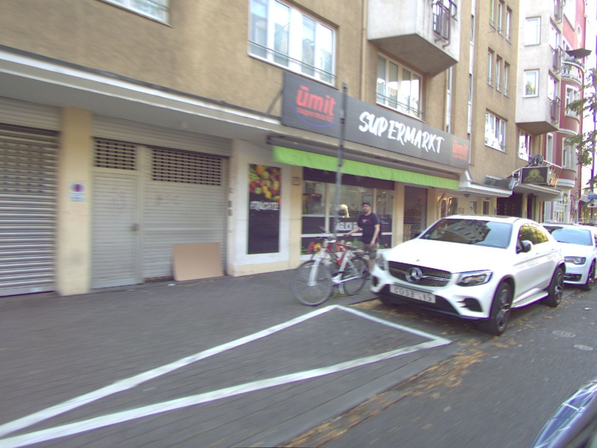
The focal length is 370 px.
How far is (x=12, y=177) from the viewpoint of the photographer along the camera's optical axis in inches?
221

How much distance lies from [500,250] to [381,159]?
16.5 feet

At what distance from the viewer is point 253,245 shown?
8.52 m

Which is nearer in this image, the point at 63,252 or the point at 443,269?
the point at 443,269

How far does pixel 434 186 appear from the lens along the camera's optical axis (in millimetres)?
14775

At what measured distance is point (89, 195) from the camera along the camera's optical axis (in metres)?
6.08

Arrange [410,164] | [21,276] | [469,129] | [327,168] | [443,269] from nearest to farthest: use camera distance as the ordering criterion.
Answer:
[443,269] → [21,276] → [327,168] → [410,164] → [469,129]

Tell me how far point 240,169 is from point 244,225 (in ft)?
4.02

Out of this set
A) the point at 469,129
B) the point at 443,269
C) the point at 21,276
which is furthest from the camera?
the point at 469,129

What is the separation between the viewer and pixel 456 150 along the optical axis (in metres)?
12.7

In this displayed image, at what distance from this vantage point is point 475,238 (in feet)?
23.9

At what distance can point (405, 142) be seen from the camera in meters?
10.5

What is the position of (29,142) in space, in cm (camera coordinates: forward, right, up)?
(579, -440, 127)

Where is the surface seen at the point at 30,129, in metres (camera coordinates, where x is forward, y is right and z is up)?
(5.74, -4.36, 1.47)

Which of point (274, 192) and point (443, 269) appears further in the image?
point (274, 192)

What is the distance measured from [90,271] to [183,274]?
5.82 feet

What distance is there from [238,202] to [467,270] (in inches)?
191

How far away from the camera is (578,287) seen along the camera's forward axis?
9093 mm

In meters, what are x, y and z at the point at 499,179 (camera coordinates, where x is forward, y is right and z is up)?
(17.61, 9.23, 1.96)

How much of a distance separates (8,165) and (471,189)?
14.3 meters

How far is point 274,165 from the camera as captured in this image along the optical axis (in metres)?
8.91

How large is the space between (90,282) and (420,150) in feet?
30.2

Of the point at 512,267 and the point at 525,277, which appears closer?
the point at 512,267
